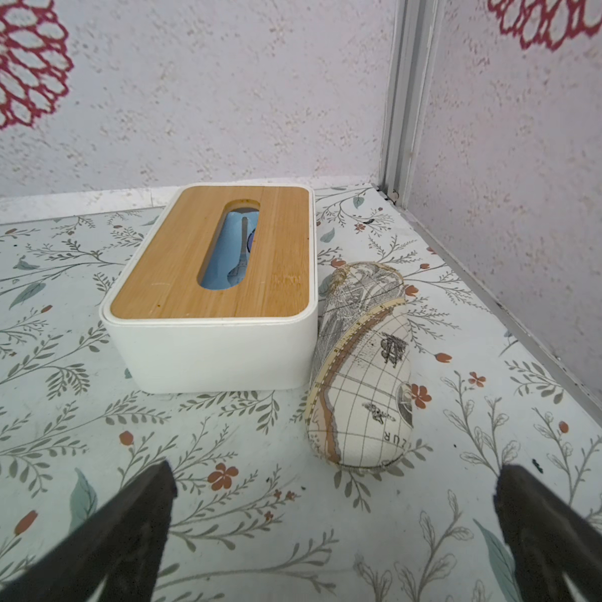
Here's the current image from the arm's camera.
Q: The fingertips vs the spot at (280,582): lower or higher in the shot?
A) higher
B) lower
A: A
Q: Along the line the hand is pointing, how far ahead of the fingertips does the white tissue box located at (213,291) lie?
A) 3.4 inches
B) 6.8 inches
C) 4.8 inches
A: C
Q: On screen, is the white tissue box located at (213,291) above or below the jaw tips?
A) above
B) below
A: A
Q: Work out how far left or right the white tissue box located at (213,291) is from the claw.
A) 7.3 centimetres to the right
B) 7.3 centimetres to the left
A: B
